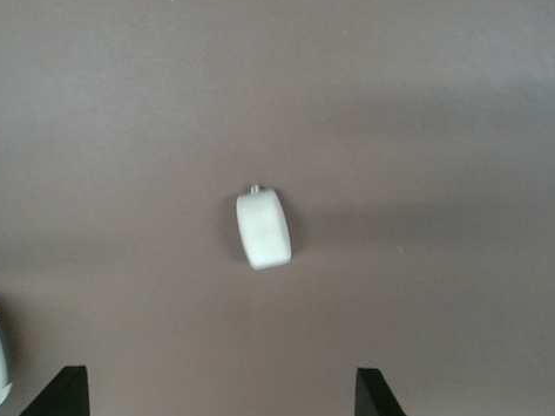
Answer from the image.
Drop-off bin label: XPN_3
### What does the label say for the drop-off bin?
XPN_3

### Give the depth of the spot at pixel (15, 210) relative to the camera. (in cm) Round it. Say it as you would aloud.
Thirty-eight centimetres.

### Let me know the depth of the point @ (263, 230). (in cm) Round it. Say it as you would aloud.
Thirty-six centimetres.

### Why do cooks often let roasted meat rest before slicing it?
Resting helps the meat keep more of its juices when it is cut.

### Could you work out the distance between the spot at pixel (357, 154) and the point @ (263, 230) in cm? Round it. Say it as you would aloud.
Ten centimetres.

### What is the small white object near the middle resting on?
It is resting on a plain greyish-brown surface.

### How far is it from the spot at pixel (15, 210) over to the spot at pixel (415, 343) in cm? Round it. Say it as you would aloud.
Thirty-eight centimetres.

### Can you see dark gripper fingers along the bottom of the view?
Yes, two of them.

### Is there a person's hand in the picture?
No, there isn't.

